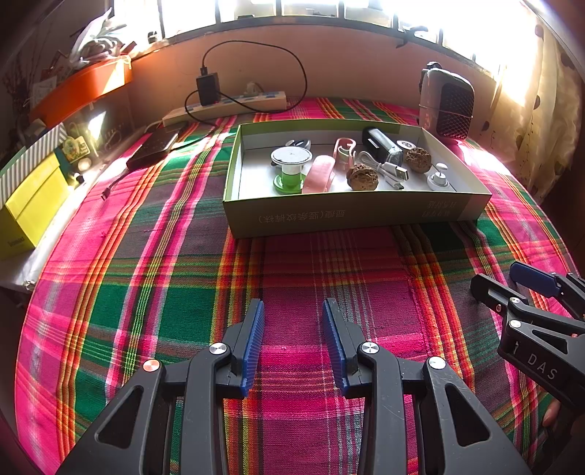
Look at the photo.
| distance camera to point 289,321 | 12.3 centimeters |
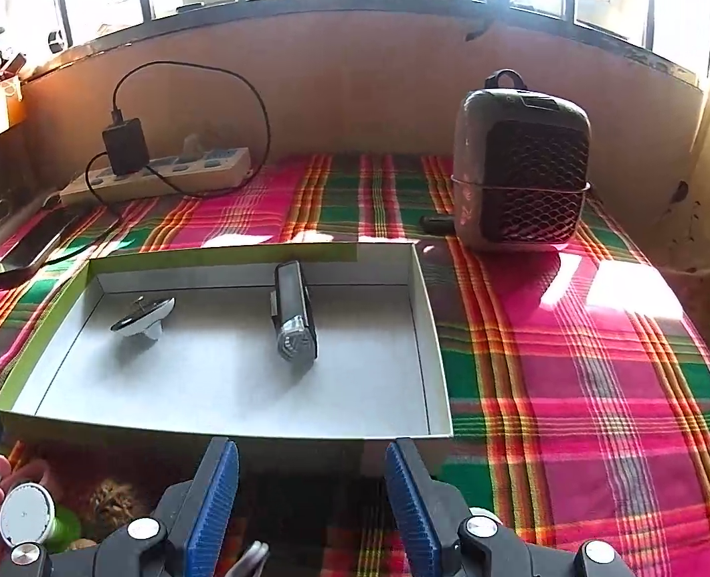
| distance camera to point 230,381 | 22.0 centimeters |
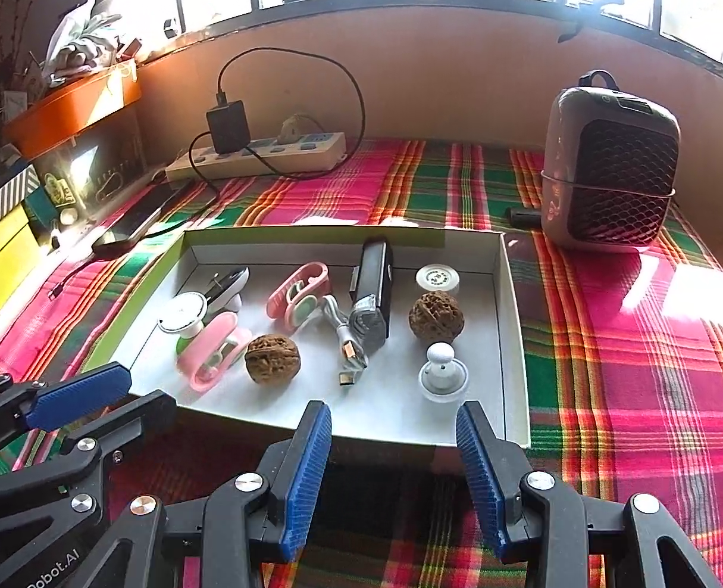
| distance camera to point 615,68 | 32.0 centimeters |
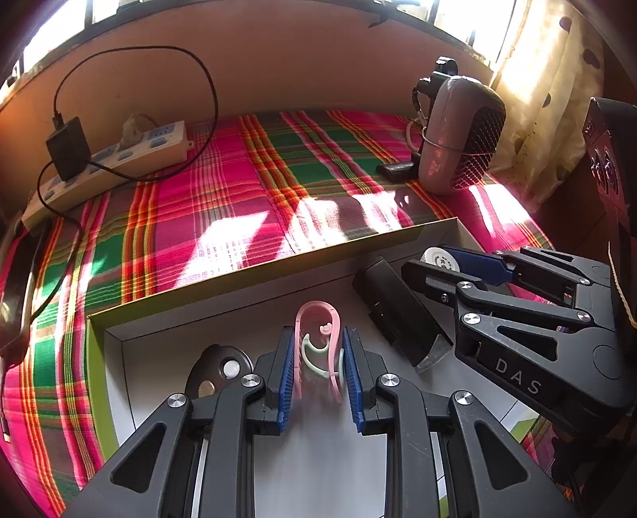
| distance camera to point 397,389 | 7.1 centimeters |
